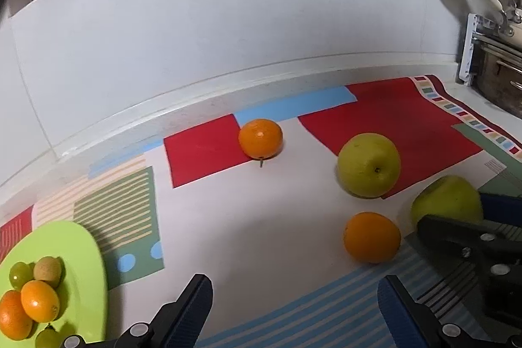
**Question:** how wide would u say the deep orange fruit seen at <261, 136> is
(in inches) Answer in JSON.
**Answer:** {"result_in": 1.6}

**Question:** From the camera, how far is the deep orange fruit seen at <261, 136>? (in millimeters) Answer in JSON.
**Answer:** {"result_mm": 223}

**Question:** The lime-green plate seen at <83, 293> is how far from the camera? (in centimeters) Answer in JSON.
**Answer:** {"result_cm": 13.2}

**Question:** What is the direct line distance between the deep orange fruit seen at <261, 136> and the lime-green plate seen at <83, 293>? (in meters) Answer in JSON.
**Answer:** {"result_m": 0.196}

